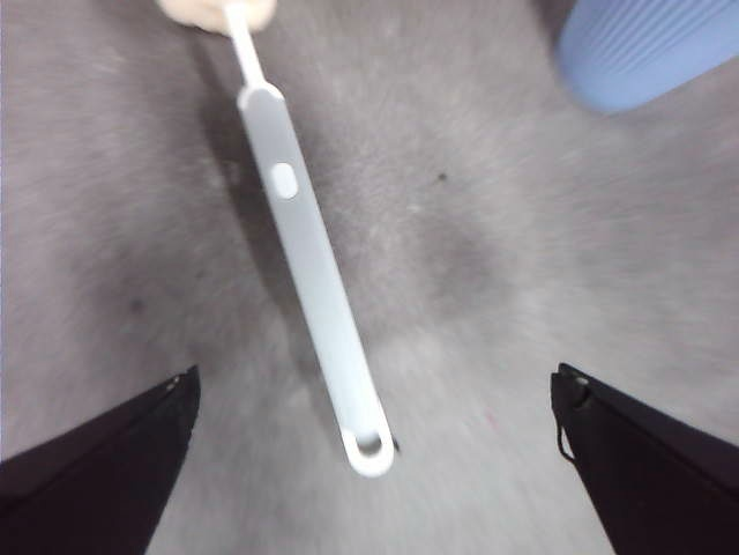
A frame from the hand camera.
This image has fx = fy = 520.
[request] What's the spatial distance between the surface at <405, 372> and the grey handle located at <312, 289>?
[reply] 2.1 inches
[request] What's the depth to the grey handle located at <312, 289>?
[reply] The camera is 8.7 inches from the grey handle located at <312, 289>.
[request] What distance is the surface at <405, 372> from the camera at?
[reply] 9.0 inches from the camera.
